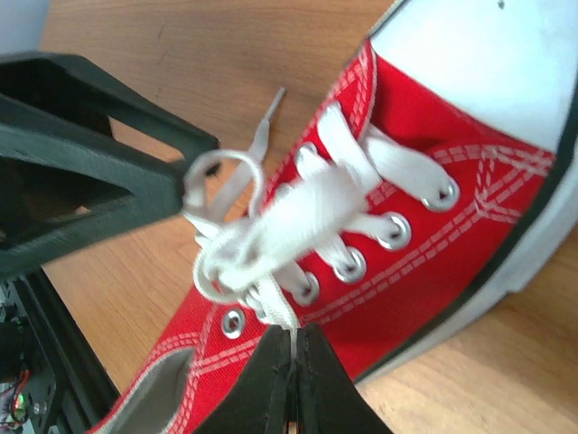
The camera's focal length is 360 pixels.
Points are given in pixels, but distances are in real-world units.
What's the spatial distance between point 500,208 and point 178,242? Reply in plain English. ~197mm
What is the distance between the camera and point 337,123? Reply in plain English. Approximately 112mm.
Please compute the straight-line distance between point 99,210 and point 337,324. Reply in plain English. That's roughly 84mm.
